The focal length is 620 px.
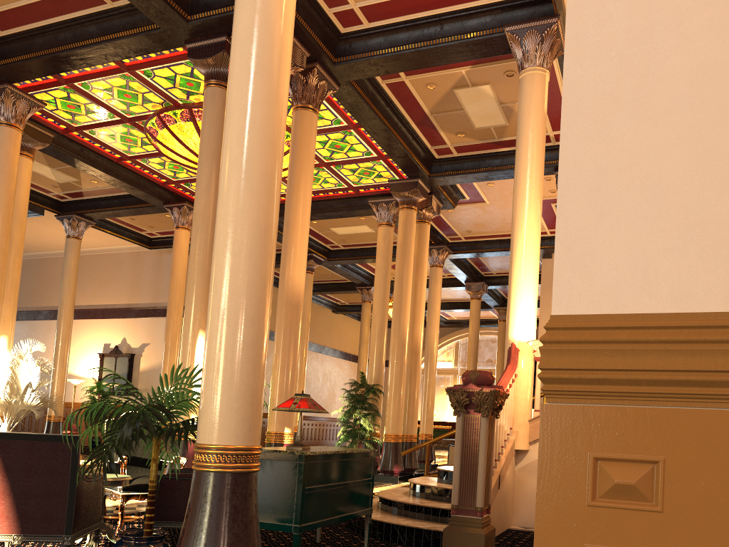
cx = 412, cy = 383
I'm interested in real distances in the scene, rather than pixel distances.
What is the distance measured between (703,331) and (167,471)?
743 cm

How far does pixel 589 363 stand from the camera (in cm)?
136

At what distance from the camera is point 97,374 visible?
19473mm

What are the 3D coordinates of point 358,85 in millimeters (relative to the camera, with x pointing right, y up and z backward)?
(-857, 4336, -8988)

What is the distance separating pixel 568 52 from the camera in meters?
1.46

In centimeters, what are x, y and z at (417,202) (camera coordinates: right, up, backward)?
(3, 360, -1230)

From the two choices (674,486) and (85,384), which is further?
(85,384)

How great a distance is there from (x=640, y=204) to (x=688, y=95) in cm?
25

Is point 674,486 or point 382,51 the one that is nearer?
point 674,486

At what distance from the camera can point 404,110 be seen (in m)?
10.1

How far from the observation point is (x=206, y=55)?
26.0ft

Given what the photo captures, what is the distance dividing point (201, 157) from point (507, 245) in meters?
10.1

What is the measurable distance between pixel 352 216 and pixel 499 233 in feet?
13.1

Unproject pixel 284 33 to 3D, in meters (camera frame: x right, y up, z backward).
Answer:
(-0.78, 2.04, -3.60)

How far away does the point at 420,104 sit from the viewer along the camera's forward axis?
9.85 metres

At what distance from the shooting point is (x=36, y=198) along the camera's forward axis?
48.5 feet

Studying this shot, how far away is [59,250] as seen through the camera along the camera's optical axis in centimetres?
2043

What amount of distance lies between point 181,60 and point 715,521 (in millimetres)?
9884

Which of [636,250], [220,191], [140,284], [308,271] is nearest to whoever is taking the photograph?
[636,250]

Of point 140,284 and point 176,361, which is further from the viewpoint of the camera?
point 140,284

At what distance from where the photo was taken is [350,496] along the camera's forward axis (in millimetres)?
5039

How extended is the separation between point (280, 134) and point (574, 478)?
301 cm

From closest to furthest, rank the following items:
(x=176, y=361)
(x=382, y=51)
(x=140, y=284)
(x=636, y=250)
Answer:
(x=636, y=250) < (x=382, y=51) < (x=176, y=361) < (x=140, y=284)
